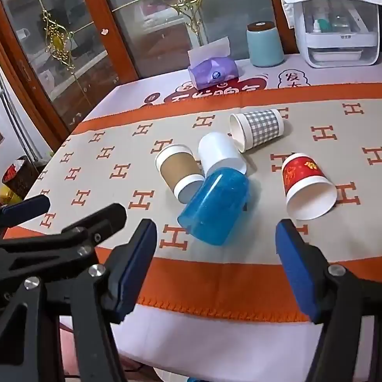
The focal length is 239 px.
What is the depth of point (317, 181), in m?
0.274
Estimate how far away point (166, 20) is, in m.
0.776
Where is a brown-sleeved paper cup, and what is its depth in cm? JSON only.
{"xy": [180, 171], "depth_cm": 36.8}
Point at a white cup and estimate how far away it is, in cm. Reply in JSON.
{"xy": [220, 152], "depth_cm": 37.8}
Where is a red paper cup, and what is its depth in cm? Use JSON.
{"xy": [307, 185], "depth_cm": 27.6}
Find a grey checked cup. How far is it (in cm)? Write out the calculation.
Pixel: (258, 129)
Edge pixels: (249, 111), (264, 143)
Apparent span = √((264 − 249)² + (143 − 111)²) = 35 px
Physical span ≈ 6.3 cm
Distance = focal length × physical span / apparent span = 239 × 6.3 / 35 = 43.0 cm
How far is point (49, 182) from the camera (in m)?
0.556
